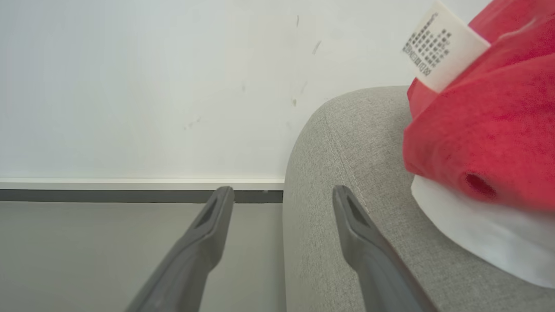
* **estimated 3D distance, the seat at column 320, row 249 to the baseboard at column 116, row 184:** 50.0 centimeters.
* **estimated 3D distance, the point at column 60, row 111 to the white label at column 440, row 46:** 55.2 centimeters.
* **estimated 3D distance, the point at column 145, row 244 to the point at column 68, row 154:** 22.7 centimeters.
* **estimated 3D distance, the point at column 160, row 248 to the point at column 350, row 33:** 47.8 centimeters.
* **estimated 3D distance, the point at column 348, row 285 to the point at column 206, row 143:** 40.2 centimeters.
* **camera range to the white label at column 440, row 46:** 9.1 centimeters.
